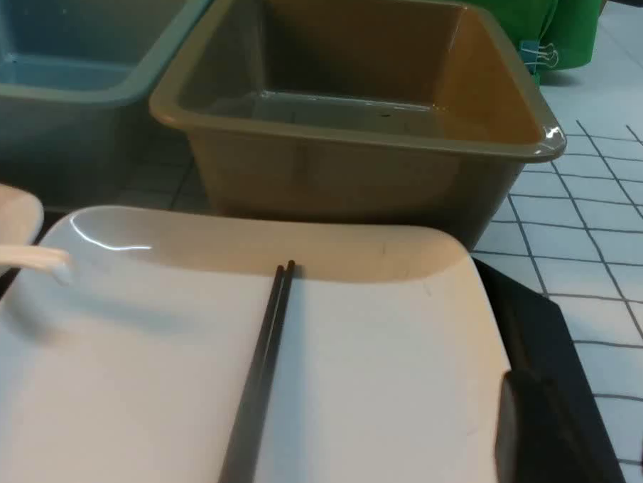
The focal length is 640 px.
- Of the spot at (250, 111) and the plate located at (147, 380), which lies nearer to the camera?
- The plate located at (147, 380), it seems.
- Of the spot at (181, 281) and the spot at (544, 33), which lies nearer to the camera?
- The spot at (181, 281), it seems.
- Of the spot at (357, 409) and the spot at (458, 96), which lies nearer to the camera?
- The spot at (357, 409), it seems.
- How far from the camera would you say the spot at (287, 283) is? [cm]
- It's 36.3 cm away.
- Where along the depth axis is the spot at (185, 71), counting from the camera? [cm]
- It's about 39.0 cm away.
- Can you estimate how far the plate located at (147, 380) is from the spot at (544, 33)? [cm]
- Roughly 53.4 cm in a straight line.
